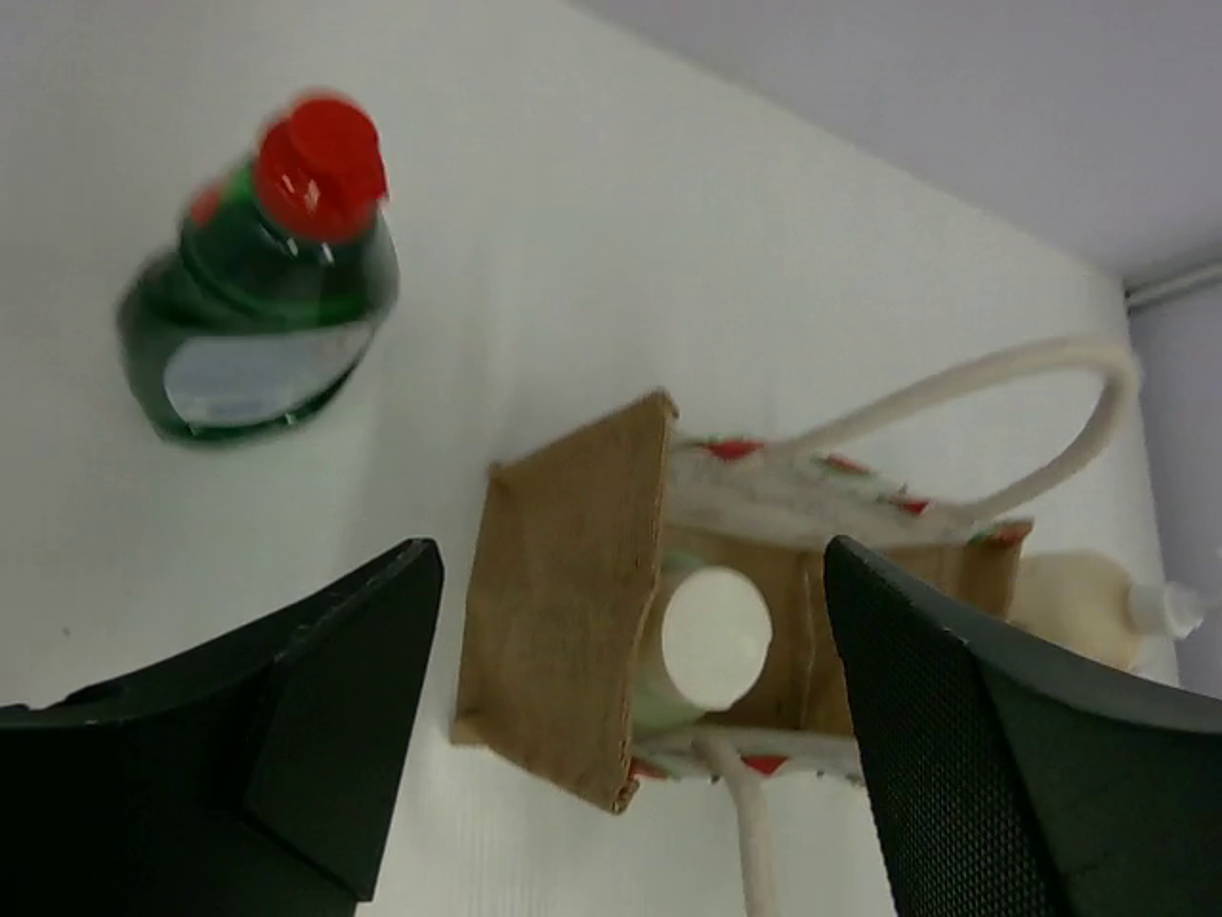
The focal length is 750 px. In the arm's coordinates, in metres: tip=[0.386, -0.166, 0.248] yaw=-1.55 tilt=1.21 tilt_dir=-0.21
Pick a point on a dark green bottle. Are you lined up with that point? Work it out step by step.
Dark green bottle: at (258, 308)
Going straight down, the gripper lands at: (371, 619)
Offset right in the image ≈ -0.068 m
Offset up in the image ≈ 0.080 m
Image right, in the arm's axes = (cos(yaw), sin(yaw)) = (cos(-1.55), sin(-1.55)) = (0.021, -1.000)
Image up, in the arm's axes = (-sin(yaw), cos(yaw)) = (1.000, 0.021)
Move = offset right × image right + offset up × image up = -0.068 × (0.021, -1.000) + 0.080 × (1.000, 0.021) = (0.079, 0.070) m
Target = tip + move = (0.386, -0.166) + (0.079, 0.070) = (0.465, -0.096) m
Distance to move = √(0.079² + 0.070²) = 0.106 m
Lined up (within 0.02 m)? 0.106 ≥ 0.02, so no
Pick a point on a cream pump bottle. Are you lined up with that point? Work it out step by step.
Cream pump bottle: at (1079, 598)
Going straight down, the gripper lands at: (371, 619)
Offset right in the image ≈ 0.375 m
Offset up in the image ≈ 0.015 m
Image right, in the arm's axes = (cos(yaw), sin(yaw)) = (cos(-1.55), sin(-1.55)) = (0.021, -1.000)
Image up, in the arm's axes = (-sin(yaw), cos(yaw)) = (1.000, 0.021)
Move = offset right × image right + offset up × image up = 0.375 × (0.021, -1.000) + 0.015 × (1.000, 0.021) = (0.023, -0.375) m
Target = tip + move = (0.386, -0.166) + (0.023, -0.375) = (0.409, -0.541) m
Distance to move = √(0.023² + (-0.375)²) = 0.376 m
Lined up (within 0.02 m)? 0.376 ≥ 0.02, so no
